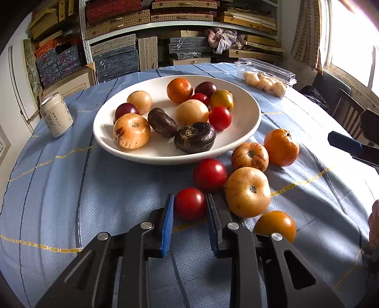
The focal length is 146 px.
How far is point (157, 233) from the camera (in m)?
0.074
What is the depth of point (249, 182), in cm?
11.3
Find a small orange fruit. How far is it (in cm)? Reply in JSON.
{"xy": [275, 225], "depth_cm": 8.6}
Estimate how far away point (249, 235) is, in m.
0.067
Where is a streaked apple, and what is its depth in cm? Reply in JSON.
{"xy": [250, 156], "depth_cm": 13.8}
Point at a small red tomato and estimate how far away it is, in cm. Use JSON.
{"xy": [189, 204], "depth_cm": 11.1}
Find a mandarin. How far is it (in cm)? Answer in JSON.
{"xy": [281, 147], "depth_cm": 14.1}
